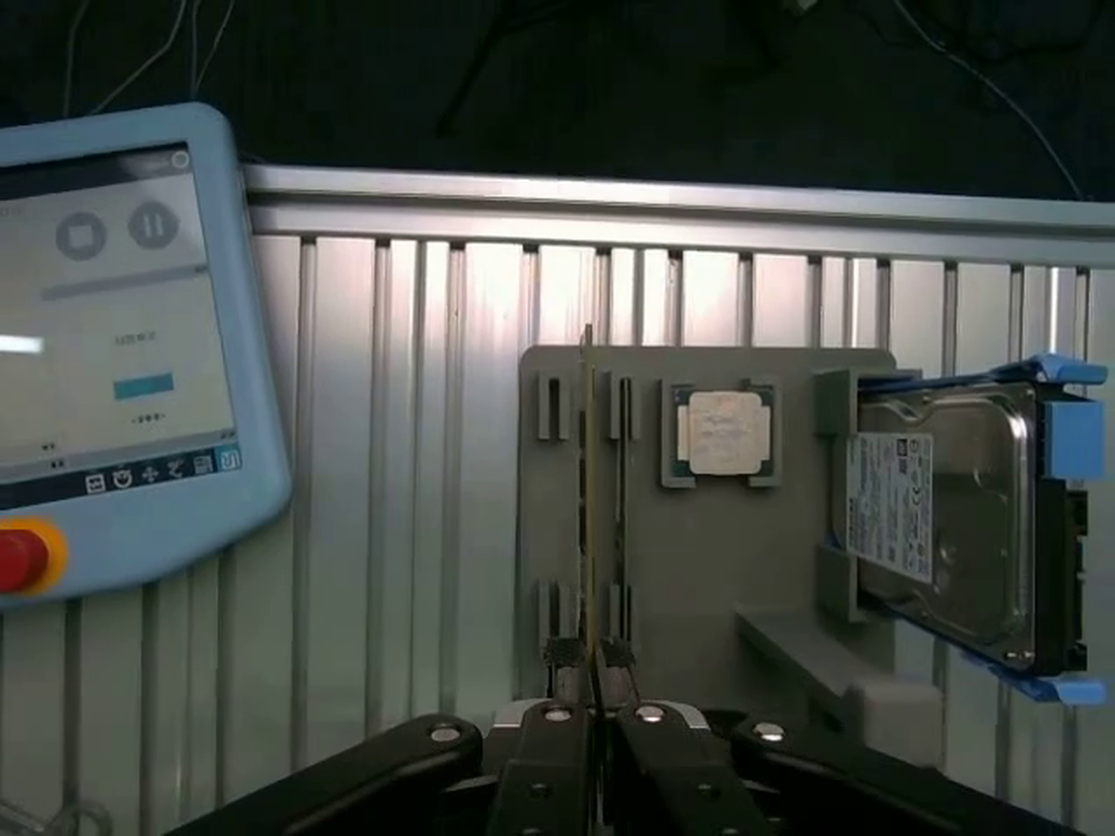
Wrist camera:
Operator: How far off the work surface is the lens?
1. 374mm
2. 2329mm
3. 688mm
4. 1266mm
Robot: 1
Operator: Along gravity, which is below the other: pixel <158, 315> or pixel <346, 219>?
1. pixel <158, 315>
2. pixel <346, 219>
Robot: 2
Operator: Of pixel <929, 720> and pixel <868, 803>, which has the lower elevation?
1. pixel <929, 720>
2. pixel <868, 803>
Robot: 1
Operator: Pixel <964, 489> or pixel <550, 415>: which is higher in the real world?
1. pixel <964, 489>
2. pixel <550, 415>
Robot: 1
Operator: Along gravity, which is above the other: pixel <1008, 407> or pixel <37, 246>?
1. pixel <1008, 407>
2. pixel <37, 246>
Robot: 1
